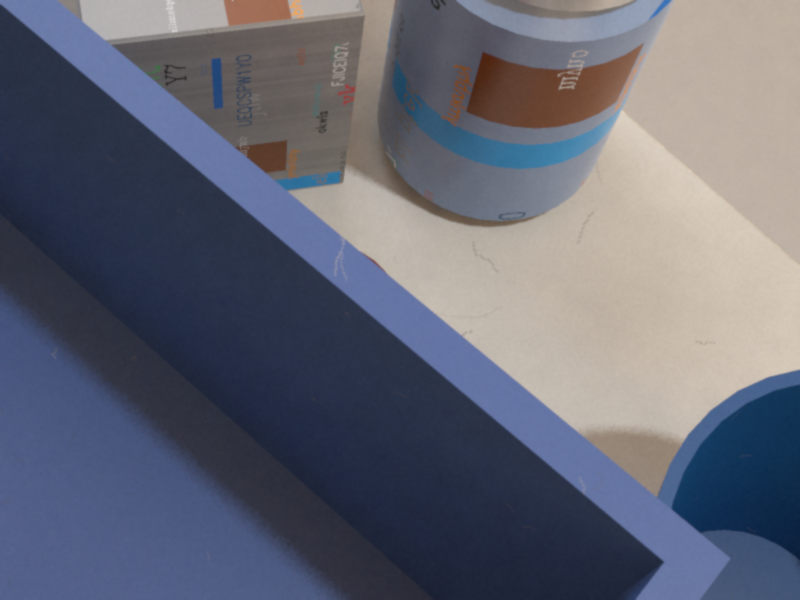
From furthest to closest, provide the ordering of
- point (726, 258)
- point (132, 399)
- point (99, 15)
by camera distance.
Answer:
1. point (726, 258)
2. point (132, 399)
3. point (99, 15)

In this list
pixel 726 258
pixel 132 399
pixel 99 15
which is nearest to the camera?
pixel 99 15

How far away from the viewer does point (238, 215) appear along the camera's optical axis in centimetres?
20.9

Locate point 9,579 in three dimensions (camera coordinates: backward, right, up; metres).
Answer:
(-0.290, -0.091, -0.065)

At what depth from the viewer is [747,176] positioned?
1201mm

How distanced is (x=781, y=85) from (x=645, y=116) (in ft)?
0.49

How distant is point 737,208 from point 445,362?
1041 mm

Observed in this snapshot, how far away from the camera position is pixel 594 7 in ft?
0.85

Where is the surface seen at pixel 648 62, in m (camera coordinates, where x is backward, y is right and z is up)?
(-1.245, 0.248, 0.237)

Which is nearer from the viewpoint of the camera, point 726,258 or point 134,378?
point 134,378

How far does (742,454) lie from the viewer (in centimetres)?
27.5

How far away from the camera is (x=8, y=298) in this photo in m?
0.32

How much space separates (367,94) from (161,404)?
110mm

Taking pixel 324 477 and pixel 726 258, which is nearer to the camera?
pixel 324 477

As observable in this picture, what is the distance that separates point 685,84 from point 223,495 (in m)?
1.02

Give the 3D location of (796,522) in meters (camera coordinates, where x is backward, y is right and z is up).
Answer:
(-0.302, 0.096, -0.054)

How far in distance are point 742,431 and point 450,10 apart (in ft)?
0.36

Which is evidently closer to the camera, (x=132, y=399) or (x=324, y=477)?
(x=324, y=477)

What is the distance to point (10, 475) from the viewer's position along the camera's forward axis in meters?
0.30

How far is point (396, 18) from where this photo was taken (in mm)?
304

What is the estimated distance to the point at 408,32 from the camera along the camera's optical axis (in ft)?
0.97

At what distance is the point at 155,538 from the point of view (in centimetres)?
29.7

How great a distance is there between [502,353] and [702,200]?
0.08 meters
